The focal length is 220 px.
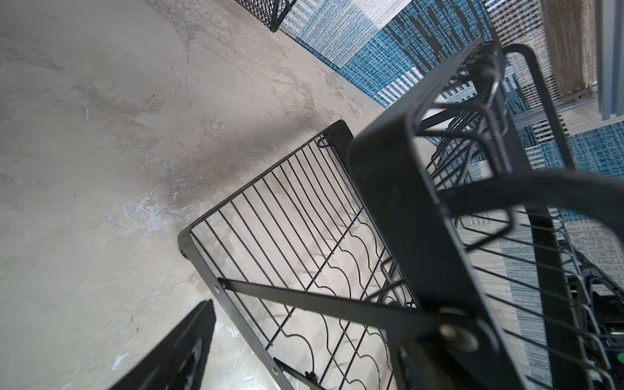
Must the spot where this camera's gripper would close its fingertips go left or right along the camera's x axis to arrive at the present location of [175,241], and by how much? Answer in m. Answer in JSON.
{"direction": "left", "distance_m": 0.131}

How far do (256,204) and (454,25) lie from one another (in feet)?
1.697

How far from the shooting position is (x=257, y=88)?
346 mm

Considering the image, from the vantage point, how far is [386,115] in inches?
2.59

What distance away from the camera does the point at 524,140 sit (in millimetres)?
672

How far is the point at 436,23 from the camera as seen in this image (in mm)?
435

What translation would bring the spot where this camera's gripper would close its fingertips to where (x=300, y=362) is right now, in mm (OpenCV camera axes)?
(2, 160, 187)

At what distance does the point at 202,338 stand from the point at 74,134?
232 millimetres

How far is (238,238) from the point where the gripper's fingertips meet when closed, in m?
0.193

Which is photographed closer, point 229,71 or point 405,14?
point 229,71

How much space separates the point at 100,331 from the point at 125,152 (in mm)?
153

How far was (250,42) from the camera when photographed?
0.359m

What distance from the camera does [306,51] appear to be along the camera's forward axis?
44.7 cm

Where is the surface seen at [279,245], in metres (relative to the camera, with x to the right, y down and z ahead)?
(-0.028, 0.073, 0.299)

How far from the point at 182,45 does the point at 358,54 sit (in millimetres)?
373

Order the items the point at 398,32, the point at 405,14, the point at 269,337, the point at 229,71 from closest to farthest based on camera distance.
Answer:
1. the point at 269,337
2. the point at 229,71
3. the point at 405,14
4. the point at 398,32

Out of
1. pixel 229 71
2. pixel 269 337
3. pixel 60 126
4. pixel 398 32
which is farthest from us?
pixel 398 32

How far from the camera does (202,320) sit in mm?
83

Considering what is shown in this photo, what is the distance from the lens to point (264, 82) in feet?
1.174

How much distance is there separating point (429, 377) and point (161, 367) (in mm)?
77

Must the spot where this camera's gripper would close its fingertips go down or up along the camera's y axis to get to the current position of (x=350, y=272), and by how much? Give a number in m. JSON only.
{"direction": "down", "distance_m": 0.077}

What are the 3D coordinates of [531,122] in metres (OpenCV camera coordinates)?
(0.703, -0.185, 0.657)

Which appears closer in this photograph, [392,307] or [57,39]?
[392,307]

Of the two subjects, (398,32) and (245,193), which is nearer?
(245,193)

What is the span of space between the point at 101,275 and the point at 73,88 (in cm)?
16.8

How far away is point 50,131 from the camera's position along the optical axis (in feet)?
0.631

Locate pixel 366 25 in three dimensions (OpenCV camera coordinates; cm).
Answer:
(13.6, -30.6, 43.7)
